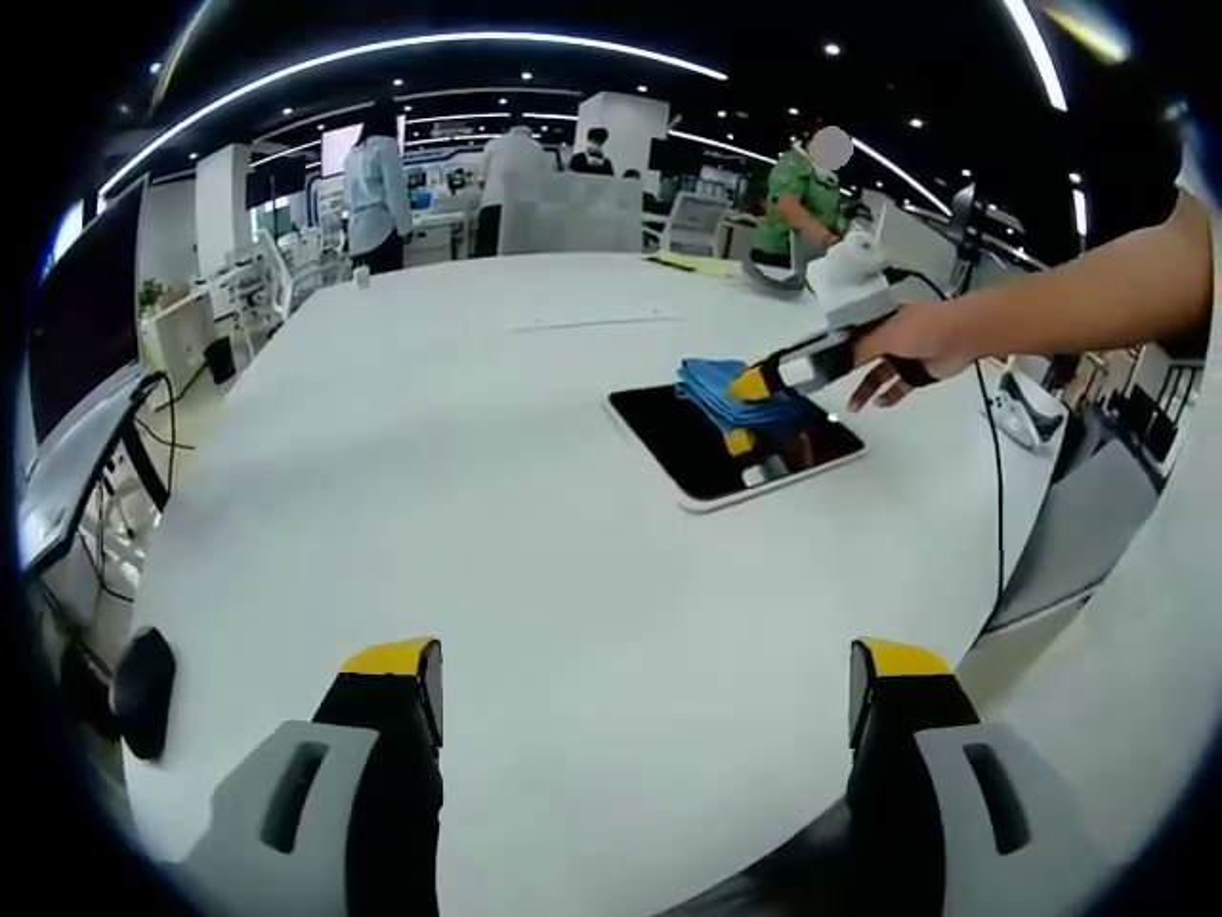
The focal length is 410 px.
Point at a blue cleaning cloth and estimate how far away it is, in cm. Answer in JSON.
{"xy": [707, 381], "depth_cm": 40.7}
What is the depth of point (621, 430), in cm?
35.8
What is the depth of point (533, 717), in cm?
16.6
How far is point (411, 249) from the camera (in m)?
2.248
